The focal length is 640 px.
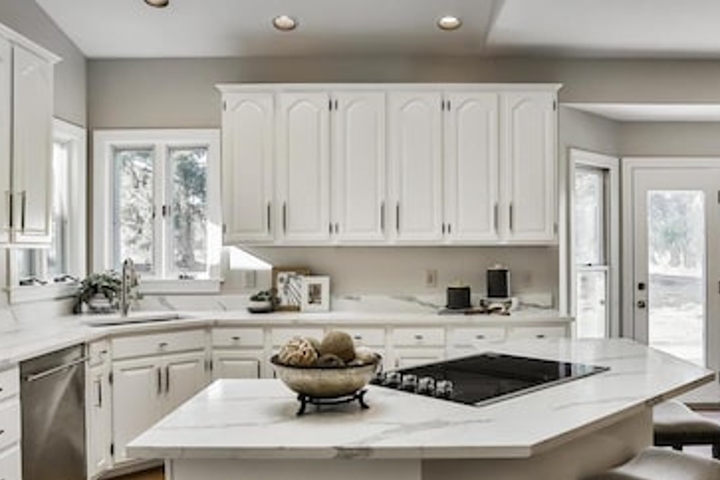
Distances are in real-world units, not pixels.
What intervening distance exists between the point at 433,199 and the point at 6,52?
253 centimetres

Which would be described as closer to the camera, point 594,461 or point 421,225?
point 594,461

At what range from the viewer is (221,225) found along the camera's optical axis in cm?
474

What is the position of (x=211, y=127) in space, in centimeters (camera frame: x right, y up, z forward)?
(-107, 81, 476)

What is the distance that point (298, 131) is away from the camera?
14.2ft

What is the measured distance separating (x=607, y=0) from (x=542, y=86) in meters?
0.80

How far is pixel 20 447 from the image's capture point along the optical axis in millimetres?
2970

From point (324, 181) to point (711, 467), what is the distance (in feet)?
9.51

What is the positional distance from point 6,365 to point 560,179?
137 inches

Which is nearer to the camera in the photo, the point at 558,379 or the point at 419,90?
the point at 558,379

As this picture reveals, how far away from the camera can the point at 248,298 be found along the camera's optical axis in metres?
4.70

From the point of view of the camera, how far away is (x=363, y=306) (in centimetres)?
465

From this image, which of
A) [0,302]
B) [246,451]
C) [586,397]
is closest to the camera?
[246,451]

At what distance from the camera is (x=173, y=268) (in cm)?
480

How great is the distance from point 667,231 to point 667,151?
0.64 meters

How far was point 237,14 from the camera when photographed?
4255 millimetres

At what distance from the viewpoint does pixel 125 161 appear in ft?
15.9

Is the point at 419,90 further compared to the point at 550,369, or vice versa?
the point at 419,90

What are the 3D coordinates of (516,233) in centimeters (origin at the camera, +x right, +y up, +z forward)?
(105, 4, 423)

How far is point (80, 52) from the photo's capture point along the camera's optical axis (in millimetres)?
4730

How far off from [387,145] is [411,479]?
2941 millimetres

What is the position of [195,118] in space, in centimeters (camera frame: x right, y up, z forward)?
(-118, 88, 478)

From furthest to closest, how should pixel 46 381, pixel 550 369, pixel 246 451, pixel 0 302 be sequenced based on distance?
1. pixel 0 302
2. pixel 46 381
3. pixel 550 369
4. pixel 246 451
